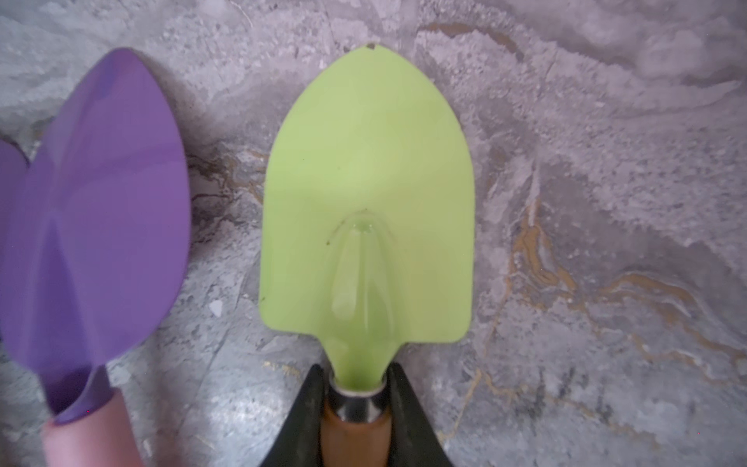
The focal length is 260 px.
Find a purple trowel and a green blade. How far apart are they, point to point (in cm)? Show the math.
Purple trowel: pixel (97, 245), depth ~ 7.7 cm
Green blade: pixel (385, 190), depth ~ 9.0 cm
Offset across the image ~ 8.8 cm
Depth offset = 9.0 - 7.7 = 1.3 cm
Straight-line distance = sqrt(offset across the image**2 + depth offset**2) = sqrt(8.8**2 + 1.3**2) = 8.9 cm
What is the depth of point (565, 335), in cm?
10.0
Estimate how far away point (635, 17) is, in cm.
9.6
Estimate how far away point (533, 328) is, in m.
0.10
